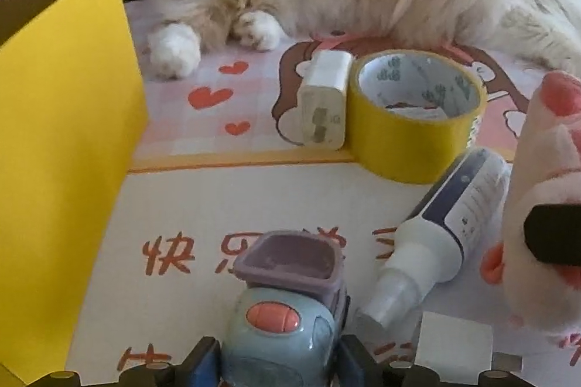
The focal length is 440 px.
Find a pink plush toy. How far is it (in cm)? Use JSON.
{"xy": [580, 149], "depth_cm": 12.6}
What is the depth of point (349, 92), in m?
0.225
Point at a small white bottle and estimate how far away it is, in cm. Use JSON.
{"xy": [437, 236], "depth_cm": 16.8}
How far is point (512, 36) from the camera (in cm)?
32.3
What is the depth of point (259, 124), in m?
0.273
